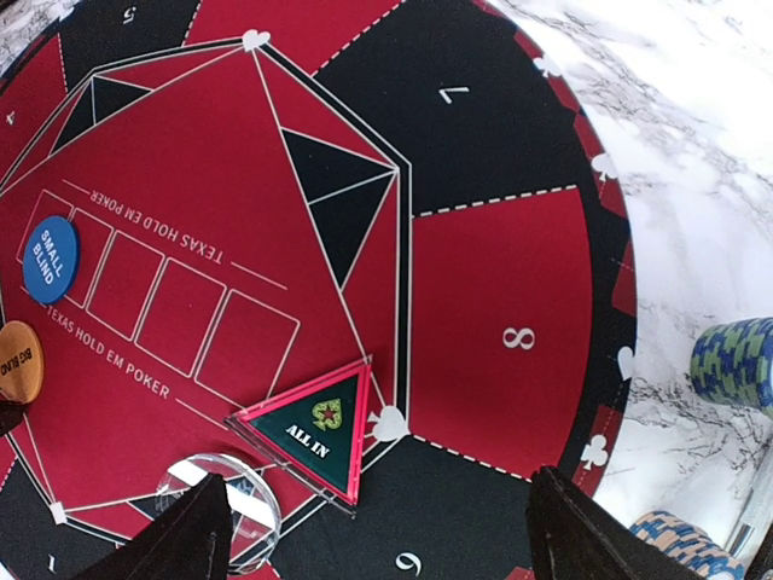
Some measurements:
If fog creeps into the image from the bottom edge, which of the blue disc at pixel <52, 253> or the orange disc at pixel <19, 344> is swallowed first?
The orange disc.
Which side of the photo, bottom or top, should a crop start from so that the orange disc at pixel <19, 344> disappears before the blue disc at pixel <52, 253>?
Bottom.
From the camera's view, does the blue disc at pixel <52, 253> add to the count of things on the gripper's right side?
No.
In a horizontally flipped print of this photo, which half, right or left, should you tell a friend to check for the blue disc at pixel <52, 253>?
Right.
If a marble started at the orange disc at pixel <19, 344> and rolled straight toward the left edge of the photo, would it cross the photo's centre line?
No.
